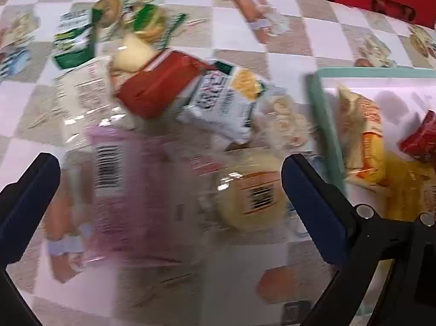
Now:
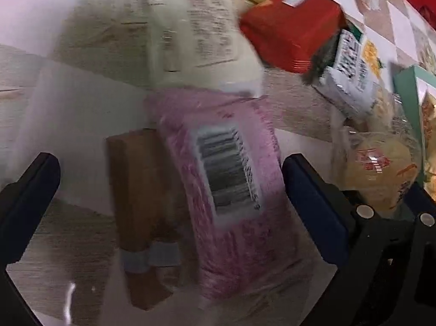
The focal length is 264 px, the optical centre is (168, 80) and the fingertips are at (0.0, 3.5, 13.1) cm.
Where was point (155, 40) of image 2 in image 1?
[63, 118]
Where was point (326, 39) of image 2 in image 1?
[182, 86]
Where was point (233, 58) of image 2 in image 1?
[108, 119]
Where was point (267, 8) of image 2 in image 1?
[132, 79]
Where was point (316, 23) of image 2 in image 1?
[159, 80]
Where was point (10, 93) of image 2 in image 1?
out of view
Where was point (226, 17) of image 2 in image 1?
[104, 93]
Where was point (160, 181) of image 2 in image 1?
[67, 199]
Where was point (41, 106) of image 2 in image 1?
[9, 162]
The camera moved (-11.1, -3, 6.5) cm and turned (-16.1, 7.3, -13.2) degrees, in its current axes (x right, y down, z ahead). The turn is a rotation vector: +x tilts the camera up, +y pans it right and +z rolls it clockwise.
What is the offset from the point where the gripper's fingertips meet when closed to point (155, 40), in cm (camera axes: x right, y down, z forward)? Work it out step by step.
Same point in image 1: (63, 118)
Lens distortion: too large to triangulate
Depth ≈ 13.6 cm
Right of the camera = (x − centre x) × depth ÷ focal length = (155 − 168) × 13.6 ÷ 264 = -0.7 cm
Down from the camera = (y − centre y) × depth ÷ focal length = (40 − 80) × 13.6 ÷ 264 = -2.1 cm
From the fingertips = (right, down, depth) − fingertips = (-0.7, -2.1, 13.6) − (0.0, 3.5, 13.1) = (-0.7, -5.6, 0.5) cm
Between the fingers? no
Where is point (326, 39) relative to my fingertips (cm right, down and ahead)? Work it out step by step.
Same point in image 1: (182, 86)
Lens distortion: too large to triangulate
Depth ≈ 14.3 cm
Right of the camera ≈ 9.8 cm
Down from the camera ≈ -2.6 cm
From the fingertips = (right, down, depth) − fingertips = (9.8, -2.6, 14.3) − (0.0, 3.5, 13.1) = (9.8, -6.1, 1.2) cm
Between the fingers? no
